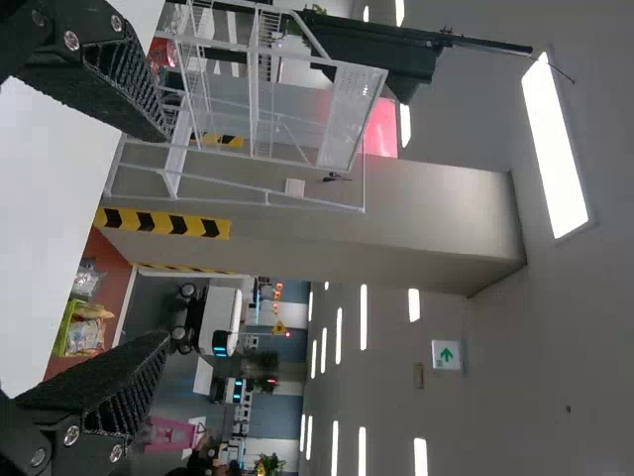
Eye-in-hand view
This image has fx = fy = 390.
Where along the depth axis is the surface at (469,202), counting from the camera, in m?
Somewhere near 2.62 meters.
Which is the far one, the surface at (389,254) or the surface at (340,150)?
Looks like the surface at (389,254).
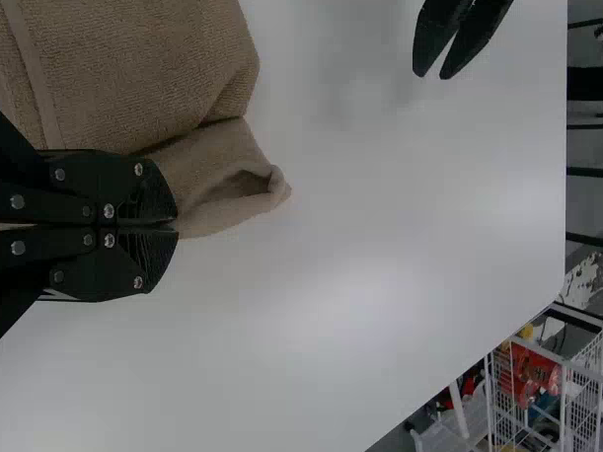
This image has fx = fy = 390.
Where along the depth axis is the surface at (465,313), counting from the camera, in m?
Somewhere near 0.56 meters.
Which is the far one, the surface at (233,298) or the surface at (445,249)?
Looks like the surface at (445,249).
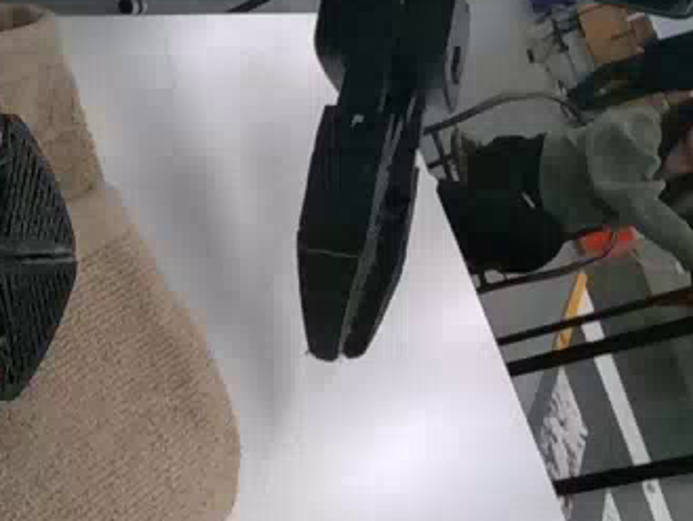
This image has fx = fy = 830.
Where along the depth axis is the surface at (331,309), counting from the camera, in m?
Somewhere near 0.33 meters.
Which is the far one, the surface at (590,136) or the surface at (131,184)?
Looks like the surface at (590,136).
